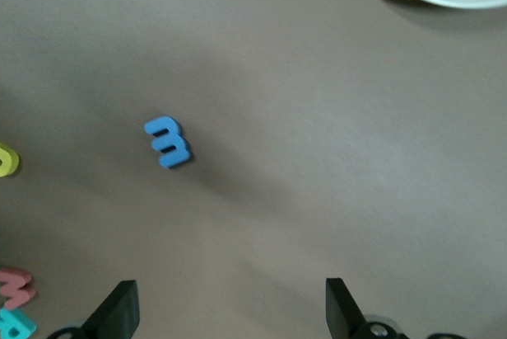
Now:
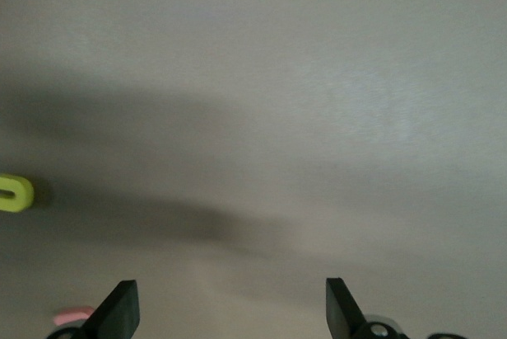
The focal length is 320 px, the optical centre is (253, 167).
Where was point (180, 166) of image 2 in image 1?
[143, 188]
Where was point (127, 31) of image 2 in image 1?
[139, 70]
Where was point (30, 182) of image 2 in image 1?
[16, 155]
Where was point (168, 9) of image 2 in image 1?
[178, 66]
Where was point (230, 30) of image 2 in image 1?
[221, 100]
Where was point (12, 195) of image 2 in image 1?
[0, 162]
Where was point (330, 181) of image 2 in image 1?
[257, 245]
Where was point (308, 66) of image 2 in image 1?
[272, 150]
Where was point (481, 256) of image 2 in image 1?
out of view
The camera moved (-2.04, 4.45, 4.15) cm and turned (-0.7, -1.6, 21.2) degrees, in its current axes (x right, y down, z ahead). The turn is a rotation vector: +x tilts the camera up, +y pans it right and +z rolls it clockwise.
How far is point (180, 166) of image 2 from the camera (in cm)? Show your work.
Same point in image 1: (143, 188)
Lens distortion: small
With the camera's turn undone = (143, 188) rotated by (0.7, 1.6, -21.2) degrees = (167, 220)
Shift in y = 220 − 166 = 54 px
Pixels from centre = 220 − 167 = 53 px
Depth = (focal length × move down − pixels from centre × move ahead) / shift = (320 × 4.45 − 53 × 4.15) / 54 = (1424 − 219.95) / 54 = 1204.05 / 54 = 22.3 cm
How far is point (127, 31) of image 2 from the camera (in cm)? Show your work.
Same point in image 1: (139, 70)
Lens distortion: small
With the camera's turn undone = (139, 70) rotated by (0.7, 1.6, -21.2) degrees = (121, 113)
Shift in y = 113 − 31 = 82 px
Pixels from centre = 113 − 167 = -54 px
Depth = (focal length × move down − pixels from centre × move ahead) / shift = (320 × 4.45 − (-54) × 4.15) / 82 = (1424 − (-224.1)) / 82 = 1648.1 / 82 = 20.1 cm
